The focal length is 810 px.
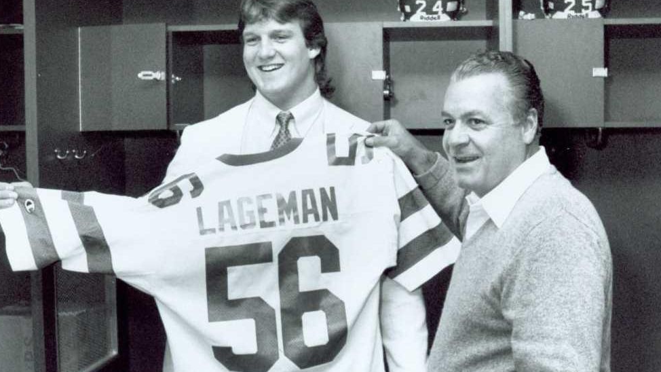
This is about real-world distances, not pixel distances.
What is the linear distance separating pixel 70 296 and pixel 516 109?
1543mm

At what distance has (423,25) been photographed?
2.48 meters

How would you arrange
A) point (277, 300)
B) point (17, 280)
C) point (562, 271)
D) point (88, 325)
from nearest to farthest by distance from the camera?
point (562, 271) → point (277, 300) → point (88, 325) → point (17, 280)

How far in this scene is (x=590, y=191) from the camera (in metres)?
2.84

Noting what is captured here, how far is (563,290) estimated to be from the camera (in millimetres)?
1171

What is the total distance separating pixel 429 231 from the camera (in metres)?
2.05

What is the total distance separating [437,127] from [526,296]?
4.98 feet

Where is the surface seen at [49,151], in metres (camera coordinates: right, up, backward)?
(-0.78, 0.10, -2.27)

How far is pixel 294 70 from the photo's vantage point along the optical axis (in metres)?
2.07

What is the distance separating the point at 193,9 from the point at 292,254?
1.29 m

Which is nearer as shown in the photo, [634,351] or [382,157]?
[382,157]

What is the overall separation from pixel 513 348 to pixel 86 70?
1747 millimetres

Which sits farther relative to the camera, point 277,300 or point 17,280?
point 17,280

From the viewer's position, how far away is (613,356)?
288 cm

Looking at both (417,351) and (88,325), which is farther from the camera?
(88,325)

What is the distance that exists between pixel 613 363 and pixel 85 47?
2085mm

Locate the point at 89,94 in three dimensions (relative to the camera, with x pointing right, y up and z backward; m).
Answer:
(-0.74, 0.28, -2.52)

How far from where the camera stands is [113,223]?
1.94 meters

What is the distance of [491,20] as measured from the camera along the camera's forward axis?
8.41ft

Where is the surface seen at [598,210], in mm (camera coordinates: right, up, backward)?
(947, -85, -2863)

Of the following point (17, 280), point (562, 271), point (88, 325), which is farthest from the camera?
point (17, 280)

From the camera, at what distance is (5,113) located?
109 inches

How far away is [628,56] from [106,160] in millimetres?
1831
